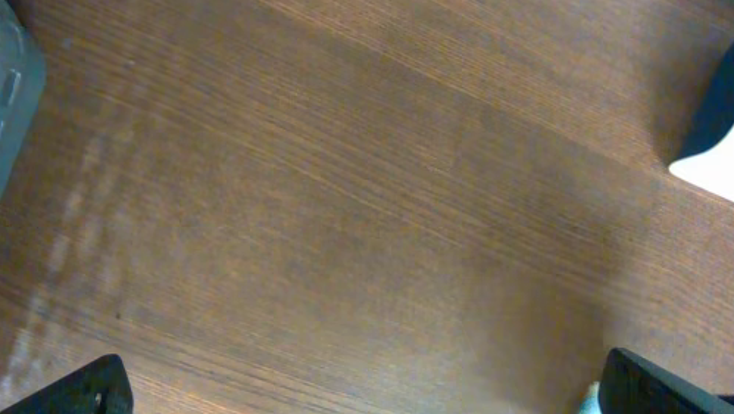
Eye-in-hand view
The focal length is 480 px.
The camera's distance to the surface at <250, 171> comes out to 34.5 cm.
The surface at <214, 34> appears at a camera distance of 34.0 cm.
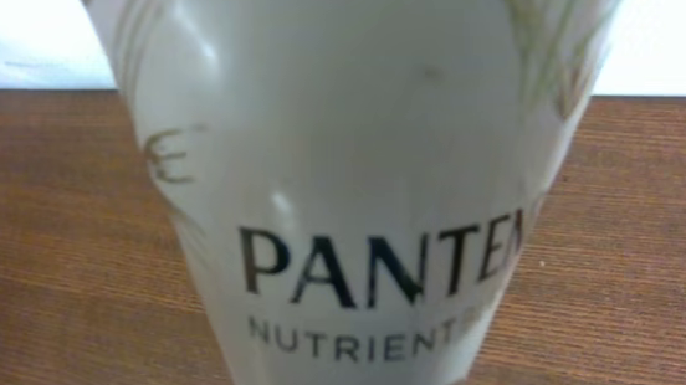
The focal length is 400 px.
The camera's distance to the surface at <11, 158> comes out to 31.2 cm.
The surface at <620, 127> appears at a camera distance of 21.7 cm.
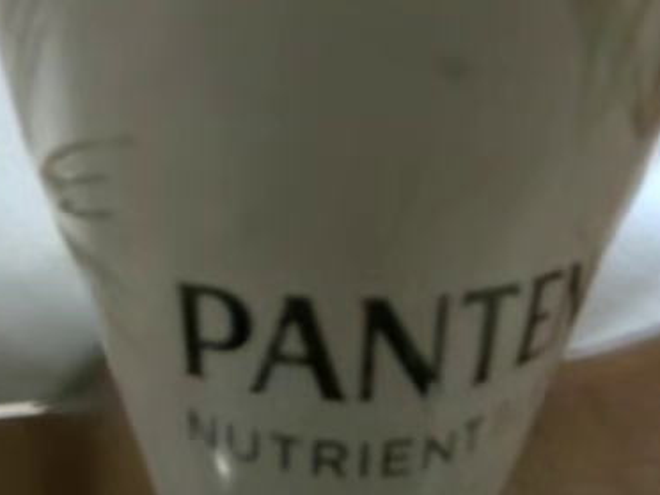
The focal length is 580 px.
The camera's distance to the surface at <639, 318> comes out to 16.5 cm.
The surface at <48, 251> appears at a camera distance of 36.0 cm.
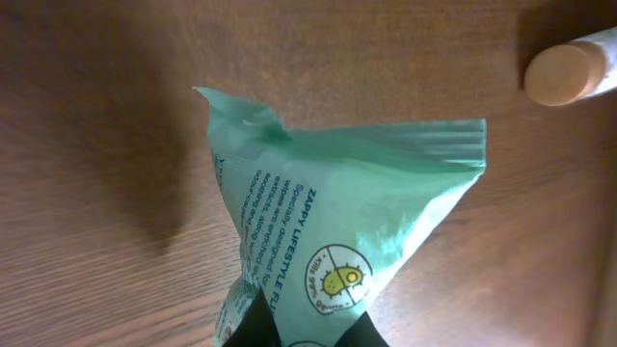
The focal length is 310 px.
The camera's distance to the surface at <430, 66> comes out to 21.8 cm.
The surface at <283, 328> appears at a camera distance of 7.1 cm.
